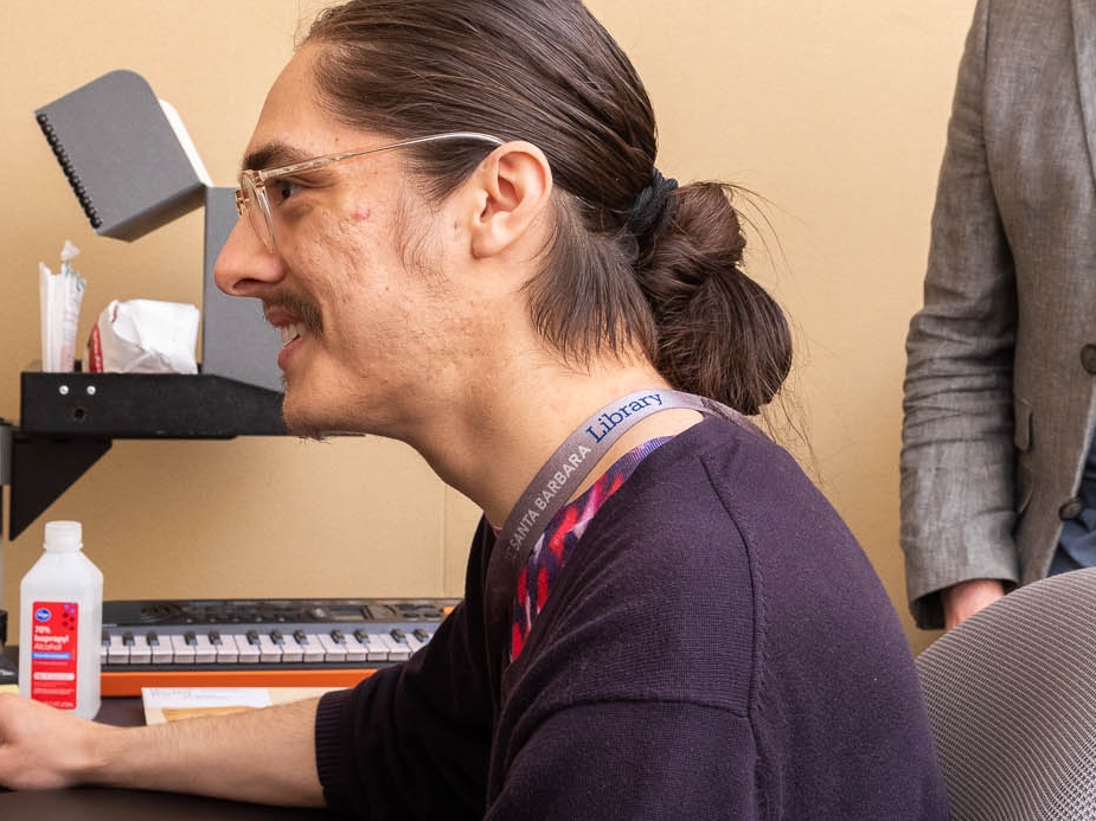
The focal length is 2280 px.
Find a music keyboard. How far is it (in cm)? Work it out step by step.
Position in the image: (258, 642)
Opposite edges: (103, 650), (435, 632)
Apparent size = sqrt((435 - 103)**2 + (650 - 632)**2) = 332 px
Physical size ~ 25.9 cm
Depth = focal length * physical size / apparent size = 2280 * 25.9 / 332 = 177.9 cm
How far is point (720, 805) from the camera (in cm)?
98.2
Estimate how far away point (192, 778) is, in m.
1.432
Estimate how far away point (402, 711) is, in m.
1.392
